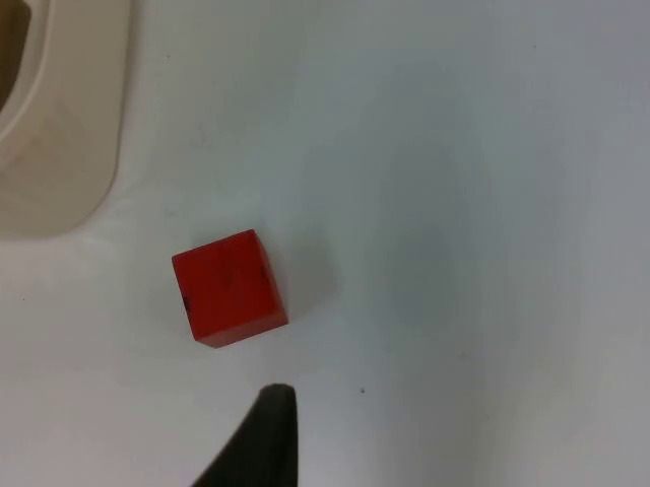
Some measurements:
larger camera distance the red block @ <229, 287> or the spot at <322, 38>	spot at <322, 38>
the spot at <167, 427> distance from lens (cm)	37.3
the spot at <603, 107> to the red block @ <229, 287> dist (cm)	26.8
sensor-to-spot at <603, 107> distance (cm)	40.4
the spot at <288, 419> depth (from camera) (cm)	10.2
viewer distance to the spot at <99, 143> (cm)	37.4
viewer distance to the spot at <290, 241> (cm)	39.5
